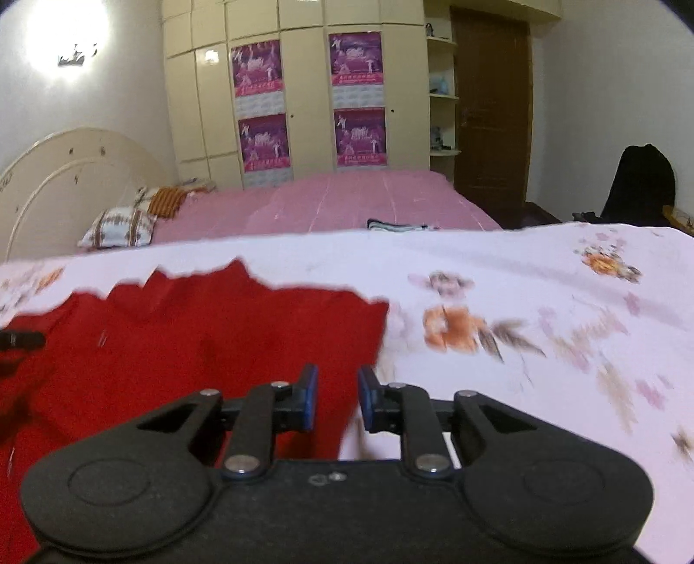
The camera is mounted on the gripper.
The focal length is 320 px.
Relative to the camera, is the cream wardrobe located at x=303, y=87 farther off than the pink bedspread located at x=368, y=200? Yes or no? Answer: Yes.
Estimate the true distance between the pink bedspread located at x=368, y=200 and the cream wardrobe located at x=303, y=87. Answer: From the pink bedspread located at x=368, y=200 to the cream wardrobe located at x=303, y=87 it is 145 cm.
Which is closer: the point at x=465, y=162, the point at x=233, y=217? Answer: Between the point at x=465, y=162 and the point at x=233, y=217, the one more in the foreground is the point at x=233, y=217.
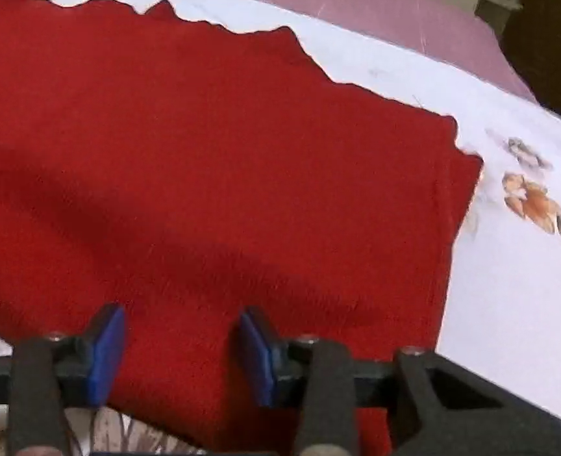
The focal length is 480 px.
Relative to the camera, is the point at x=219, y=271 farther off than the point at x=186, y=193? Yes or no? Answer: No.
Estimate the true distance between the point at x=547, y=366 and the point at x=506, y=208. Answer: From the point at x=547, y=366 to the point at x=506, y=208 it is 12 cm.
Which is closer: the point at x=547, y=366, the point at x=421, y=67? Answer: Between the point at x=547, y=366 and the point at x=421, y=67, the one more in the foreground is the point at x=547, y=366.
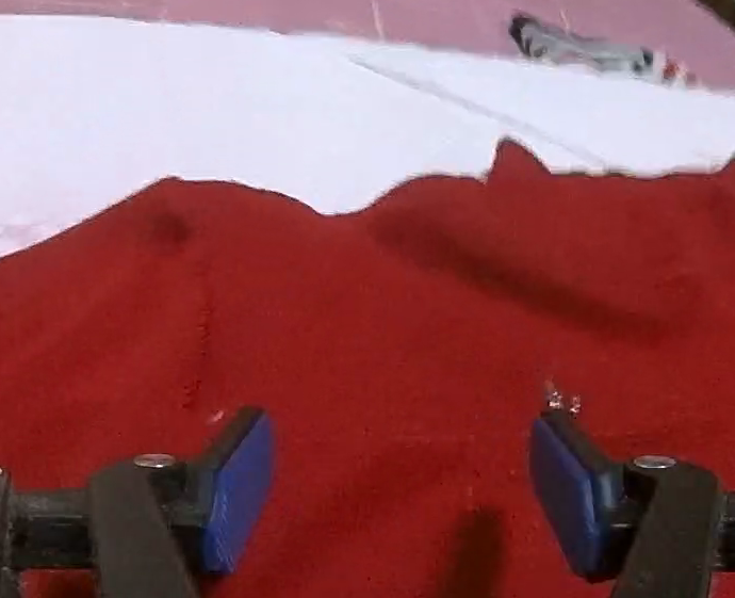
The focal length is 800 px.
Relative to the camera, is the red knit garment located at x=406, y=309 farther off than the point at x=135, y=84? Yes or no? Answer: No.
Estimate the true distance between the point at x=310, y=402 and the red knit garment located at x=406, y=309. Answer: From the point at x=310, y=402 to the red knit garment located at x=406, y=309 it is 4 cm.
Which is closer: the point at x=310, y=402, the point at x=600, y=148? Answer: Between the point at x=310, y=402 and the point at x=600, y=148, the one more in the foreground is the point at x=310, y=402.
